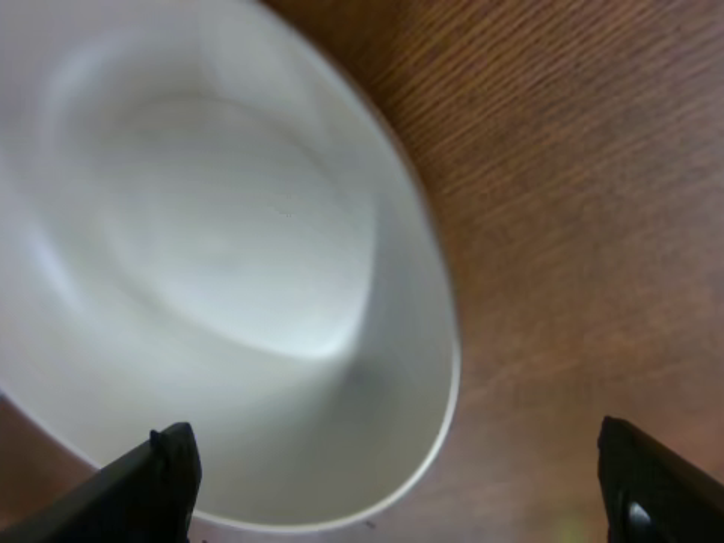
> What distance separates the spot at (x=76, y=53) from the camera? (in cm) Format: JSON
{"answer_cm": 17.8}
> How far from the camera would you say the spot at (x=533, y=492) is? (in cm) Format: JSON
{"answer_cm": 20.5}
> What distance is the spot at (x=8, y=518) from the camera at? (in cm) Format: JSON
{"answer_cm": 42.6}
> Say the depth of the spot at (x=424, y=309). (in cm) Format: JSON
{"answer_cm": 17.3}
> The spot at (x=368, y=267) closer than 10 centimeters to the lens? Format: JSON
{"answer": false}
> Estimate the camera's range to the spot at (x=408, y=104). (in cm) Format: JSON
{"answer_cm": 14.9}
